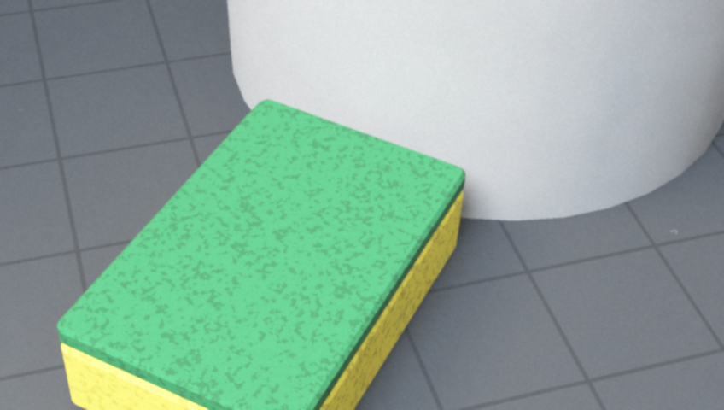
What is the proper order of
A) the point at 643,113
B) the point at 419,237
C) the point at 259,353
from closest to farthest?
the point at 259,353
the point at 419,237
the point at 643,113

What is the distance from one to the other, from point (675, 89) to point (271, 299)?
12.7cm

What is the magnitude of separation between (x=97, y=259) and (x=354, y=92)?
8.2cm

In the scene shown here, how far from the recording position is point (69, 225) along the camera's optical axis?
0.330 m

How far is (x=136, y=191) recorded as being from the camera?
13.44 inches

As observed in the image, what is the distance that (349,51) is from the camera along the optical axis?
0.313 metres

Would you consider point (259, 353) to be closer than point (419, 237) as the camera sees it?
Yes

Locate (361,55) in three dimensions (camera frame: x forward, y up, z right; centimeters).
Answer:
(31.2, 3.9, 0.0)

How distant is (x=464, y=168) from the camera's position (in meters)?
0.327

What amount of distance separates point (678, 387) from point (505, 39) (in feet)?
0.318

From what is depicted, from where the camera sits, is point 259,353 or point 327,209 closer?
point 259,353

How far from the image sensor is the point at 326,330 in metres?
0.269

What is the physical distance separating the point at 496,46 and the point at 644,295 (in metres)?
0.080

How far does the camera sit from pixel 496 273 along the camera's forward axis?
0.324 m

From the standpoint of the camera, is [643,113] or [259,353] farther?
[643,113]

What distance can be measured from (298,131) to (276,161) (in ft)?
0.045

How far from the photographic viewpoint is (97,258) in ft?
1.056

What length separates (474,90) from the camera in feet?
1.007

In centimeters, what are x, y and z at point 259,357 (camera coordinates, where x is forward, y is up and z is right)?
(26.3, -3.4, -2.2)

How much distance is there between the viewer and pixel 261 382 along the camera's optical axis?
258mm

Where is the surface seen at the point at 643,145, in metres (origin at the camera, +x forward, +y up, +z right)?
(0.332, 0.017, 0.078)

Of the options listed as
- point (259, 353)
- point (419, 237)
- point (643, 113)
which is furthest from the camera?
point (643, 113)

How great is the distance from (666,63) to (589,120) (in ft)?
0.080
